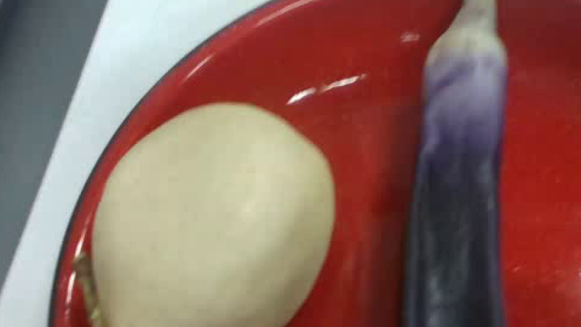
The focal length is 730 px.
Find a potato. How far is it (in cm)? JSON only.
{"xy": [208, 239], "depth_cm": 20.8}
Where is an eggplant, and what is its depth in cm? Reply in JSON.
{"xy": [455, 234], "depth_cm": 22.6}
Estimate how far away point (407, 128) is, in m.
0.284
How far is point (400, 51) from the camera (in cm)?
28.4
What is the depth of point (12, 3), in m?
0.347
